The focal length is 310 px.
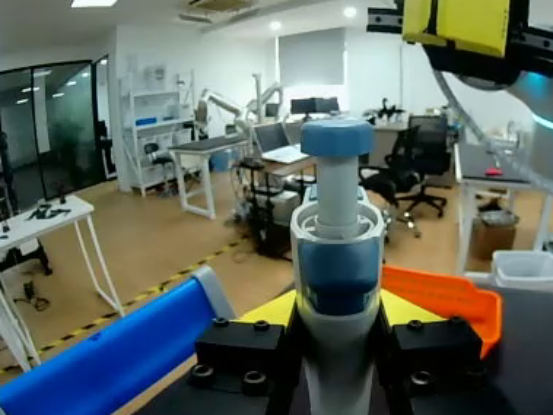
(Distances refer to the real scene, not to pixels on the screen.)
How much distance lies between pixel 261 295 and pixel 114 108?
3.997 m

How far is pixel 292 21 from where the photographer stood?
4.623 m

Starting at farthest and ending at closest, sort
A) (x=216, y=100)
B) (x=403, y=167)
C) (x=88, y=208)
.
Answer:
(x=216, y=100) → (x=403, y=167) → (x=88, y=208)

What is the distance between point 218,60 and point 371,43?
9.305ft

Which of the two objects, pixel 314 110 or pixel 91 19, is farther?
pixel 314 110

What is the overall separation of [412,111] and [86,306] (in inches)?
202.81

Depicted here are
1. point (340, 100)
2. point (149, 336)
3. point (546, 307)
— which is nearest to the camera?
point (149, 336)

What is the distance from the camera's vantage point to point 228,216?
327.5 centimetres

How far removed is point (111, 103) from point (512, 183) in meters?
5.202

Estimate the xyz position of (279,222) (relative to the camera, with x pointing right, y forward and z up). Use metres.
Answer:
(0.025, 2.801, -0.139)

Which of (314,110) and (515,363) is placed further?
(314,110)

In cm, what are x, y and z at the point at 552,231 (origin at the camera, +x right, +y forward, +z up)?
(252.4, 204.0, -30.9)

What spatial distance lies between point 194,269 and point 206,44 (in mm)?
4355

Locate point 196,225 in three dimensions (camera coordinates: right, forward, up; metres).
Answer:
(-0.835, 3.142, -0.197)

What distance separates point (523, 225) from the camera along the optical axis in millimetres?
2266

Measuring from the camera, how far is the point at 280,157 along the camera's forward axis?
7.340 ft

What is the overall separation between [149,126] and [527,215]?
4955 mm

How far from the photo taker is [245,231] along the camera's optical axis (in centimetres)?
290.6

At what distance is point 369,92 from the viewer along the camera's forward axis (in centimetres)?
509.0

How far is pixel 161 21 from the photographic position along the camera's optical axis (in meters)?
4.018

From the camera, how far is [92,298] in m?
1.960

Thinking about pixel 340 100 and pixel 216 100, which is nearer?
pixel 216 100

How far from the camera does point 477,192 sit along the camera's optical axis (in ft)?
10.273
